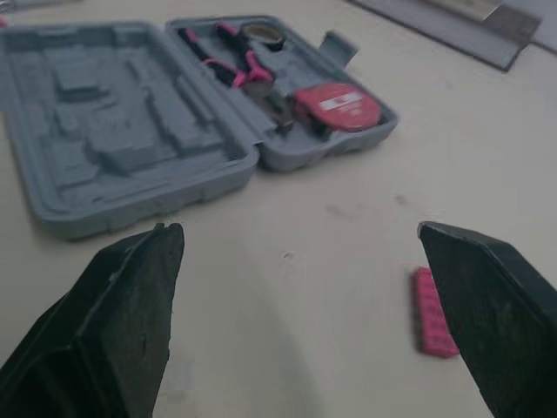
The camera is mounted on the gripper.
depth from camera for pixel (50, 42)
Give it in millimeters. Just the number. 257
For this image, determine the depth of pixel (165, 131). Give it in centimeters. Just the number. 22.3
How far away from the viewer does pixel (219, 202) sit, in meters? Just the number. 0.211
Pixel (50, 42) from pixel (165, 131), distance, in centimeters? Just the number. 12.8
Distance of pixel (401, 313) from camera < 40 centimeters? yes
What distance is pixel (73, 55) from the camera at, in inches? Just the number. 10.4
